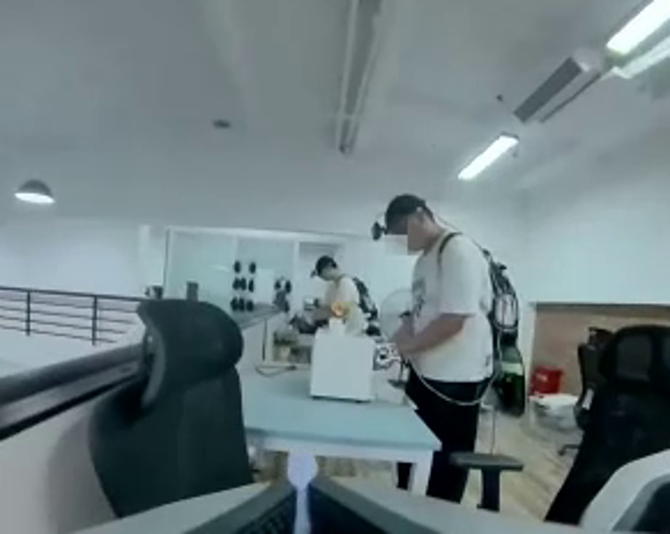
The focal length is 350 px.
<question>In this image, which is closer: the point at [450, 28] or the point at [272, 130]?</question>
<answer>point at [450, 28]</answer>
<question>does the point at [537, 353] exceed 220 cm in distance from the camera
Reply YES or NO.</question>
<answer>YES.</answer>
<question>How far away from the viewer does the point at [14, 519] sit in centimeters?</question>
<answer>25</answer>
